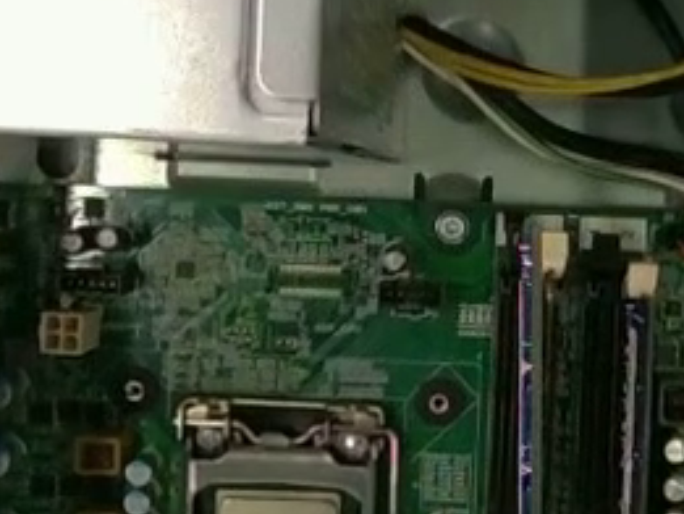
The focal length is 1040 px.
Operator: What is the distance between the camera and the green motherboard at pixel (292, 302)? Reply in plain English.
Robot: I'd say 259 millimeters.
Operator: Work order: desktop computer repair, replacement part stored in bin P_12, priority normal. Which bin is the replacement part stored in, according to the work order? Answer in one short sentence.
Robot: The replacement part is stored in bin P_12.
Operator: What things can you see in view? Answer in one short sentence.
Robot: I can see a circuit board with a processor socket, memory modules in slots, a metal box and some cables.
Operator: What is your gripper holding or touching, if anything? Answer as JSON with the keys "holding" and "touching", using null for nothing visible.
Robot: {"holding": null, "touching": null}
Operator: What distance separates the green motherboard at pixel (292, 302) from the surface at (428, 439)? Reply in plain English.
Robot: About 47 millimeters apart.
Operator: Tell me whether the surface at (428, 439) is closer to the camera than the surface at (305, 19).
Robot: No
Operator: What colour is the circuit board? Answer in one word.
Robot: Green
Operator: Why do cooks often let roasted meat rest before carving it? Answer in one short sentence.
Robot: Resting helps the meat keep more of its juices when it is cut.
